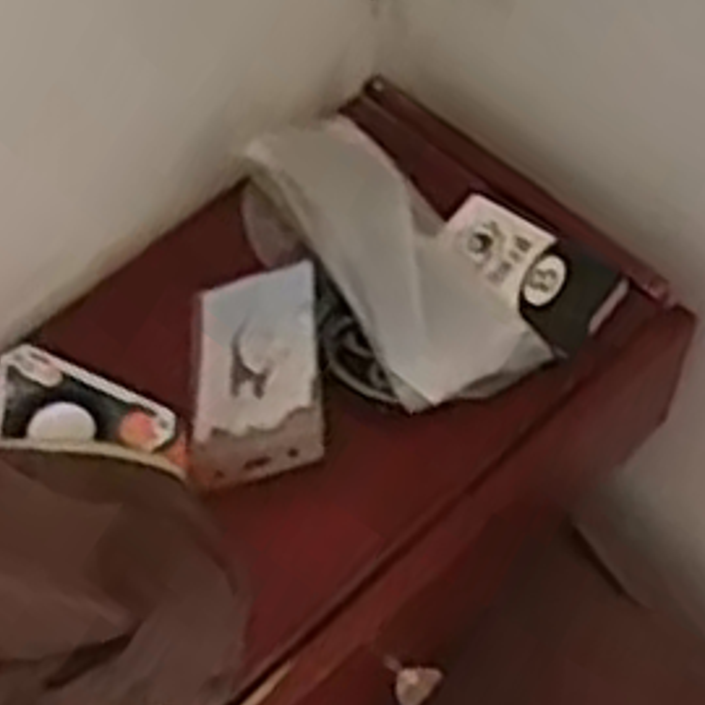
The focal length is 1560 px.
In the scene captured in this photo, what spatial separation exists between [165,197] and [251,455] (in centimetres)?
32.2

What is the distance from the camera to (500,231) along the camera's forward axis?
2.417 feet

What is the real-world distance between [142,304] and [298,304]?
0.089 metres

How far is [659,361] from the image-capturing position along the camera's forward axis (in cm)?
73.9

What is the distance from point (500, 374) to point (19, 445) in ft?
0.675

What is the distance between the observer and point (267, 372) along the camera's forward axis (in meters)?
0.703

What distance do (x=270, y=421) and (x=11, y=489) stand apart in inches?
4.73

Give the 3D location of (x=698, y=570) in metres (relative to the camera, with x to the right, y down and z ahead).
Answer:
(0.204, 0.128, 0.919)

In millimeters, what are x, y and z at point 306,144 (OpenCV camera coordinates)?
(-22, -101, 755)

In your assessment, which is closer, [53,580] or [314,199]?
[53,580]

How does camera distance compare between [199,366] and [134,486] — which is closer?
[134,486]

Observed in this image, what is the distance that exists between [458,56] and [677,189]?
0.133 m

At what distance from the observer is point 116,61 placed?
910mm

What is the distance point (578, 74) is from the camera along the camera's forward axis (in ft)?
2.519

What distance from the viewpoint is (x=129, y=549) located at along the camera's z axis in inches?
24.65

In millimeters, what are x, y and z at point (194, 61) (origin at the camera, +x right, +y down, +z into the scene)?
(-92, -170, 902)

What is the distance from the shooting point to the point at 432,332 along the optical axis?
689 millimetres

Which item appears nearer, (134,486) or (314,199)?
(134,486)

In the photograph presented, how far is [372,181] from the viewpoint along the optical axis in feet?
2.429

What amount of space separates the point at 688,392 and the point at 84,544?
38.5 centimetres

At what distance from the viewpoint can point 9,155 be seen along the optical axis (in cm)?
94.2
